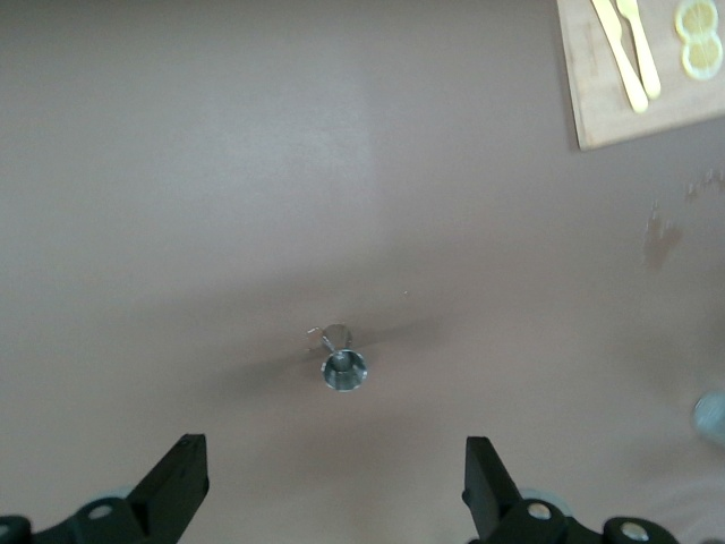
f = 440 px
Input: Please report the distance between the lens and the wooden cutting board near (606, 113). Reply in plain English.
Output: The wooden cutting board near (606, 113) sits 22 in from the camera.
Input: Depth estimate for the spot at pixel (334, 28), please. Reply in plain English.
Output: Looking through the camera, the spot at pixel (334, 28) is about 20 in away.
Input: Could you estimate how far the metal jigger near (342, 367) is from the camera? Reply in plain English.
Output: From the lens, the metal jigger near (342, 367) is about 20 in away.
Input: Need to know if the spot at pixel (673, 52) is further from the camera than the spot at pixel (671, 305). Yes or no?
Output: No
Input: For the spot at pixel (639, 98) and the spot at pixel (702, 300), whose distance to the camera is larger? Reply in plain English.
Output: Of the two, the spot at pixel (639, 98) and the spot at pixel (702, 300), the farther is the spot at pixel (702, 300).
